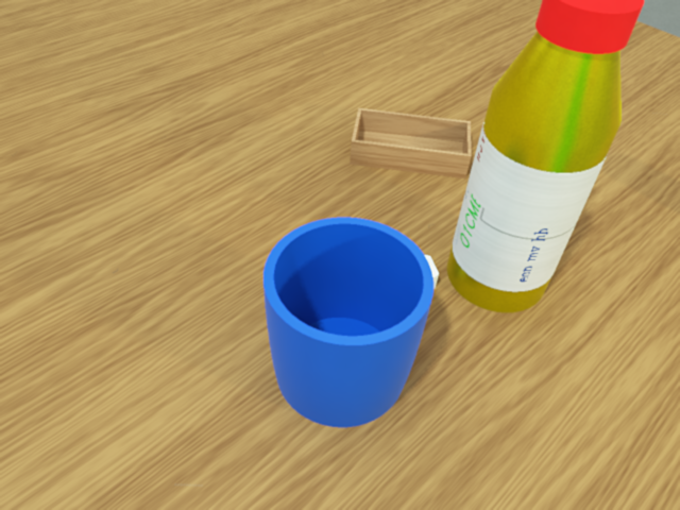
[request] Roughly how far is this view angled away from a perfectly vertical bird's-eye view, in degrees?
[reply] 44
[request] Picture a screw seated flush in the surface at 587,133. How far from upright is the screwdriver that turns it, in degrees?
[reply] 69
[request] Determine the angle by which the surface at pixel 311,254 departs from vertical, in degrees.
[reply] 1
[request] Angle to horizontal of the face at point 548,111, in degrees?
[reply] 68
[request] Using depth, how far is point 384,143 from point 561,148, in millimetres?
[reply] 135
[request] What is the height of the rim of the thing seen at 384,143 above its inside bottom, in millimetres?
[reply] 14
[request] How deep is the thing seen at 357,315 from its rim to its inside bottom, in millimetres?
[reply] 53
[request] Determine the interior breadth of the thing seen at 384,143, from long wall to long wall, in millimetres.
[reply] 30
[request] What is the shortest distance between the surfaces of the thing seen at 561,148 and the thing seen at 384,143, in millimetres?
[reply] 48
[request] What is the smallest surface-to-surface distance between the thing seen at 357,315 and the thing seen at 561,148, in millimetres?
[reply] 40
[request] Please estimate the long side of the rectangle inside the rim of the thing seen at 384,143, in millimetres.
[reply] 62
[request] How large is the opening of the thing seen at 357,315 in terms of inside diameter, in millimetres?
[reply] 51
